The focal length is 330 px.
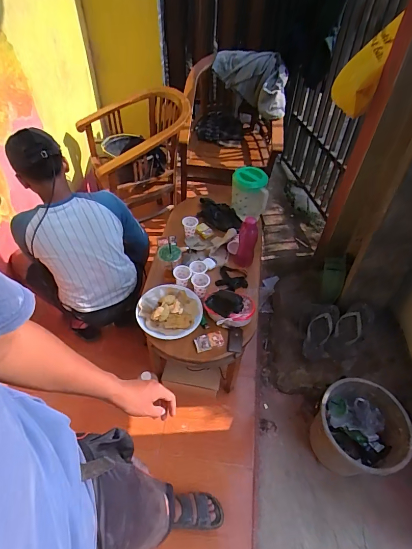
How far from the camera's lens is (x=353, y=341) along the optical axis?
145.6 cm

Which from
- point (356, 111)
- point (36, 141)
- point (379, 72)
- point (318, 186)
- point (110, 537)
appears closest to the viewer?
point (110, 537)

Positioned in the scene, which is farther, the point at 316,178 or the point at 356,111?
the point at 316,178

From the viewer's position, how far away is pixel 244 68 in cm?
203.6

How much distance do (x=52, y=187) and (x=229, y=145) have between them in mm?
1327

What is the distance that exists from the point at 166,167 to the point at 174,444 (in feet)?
4.627

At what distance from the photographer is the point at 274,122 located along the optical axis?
1.970 meters

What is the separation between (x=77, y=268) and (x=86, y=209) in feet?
0.756

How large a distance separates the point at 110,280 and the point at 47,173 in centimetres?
46.9

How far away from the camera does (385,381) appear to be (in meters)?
1.481

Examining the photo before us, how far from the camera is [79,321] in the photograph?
154.3cm

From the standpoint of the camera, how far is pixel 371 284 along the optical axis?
1384mm

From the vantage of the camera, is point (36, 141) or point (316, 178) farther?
point (316, 178)

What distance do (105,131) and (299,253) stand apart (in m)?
1.480

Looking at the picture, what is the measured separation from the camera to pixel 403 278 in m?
1.376

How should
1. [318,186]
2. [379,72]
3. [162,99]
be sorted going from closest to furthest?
1. [379,72]
2. [162,99]
3. [318,186]

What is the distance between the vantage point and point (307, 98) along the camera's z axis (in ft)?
7.552

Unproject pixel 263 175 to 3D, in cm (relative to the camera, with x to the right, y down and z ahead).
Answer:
(27.0, -46.2, 153.4)

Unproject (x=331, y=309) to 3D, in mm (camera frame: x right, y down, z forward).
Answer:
(584, 163, 1535)

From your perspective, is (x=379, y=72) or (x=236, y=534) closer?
(x=236, y=534)

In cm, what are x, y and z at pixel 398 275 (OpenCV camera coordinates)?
(79.3, 0.3, 135.7)

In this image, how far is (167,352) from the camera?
116.2 cm

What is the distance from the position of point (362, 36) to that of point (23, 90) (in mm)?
1824
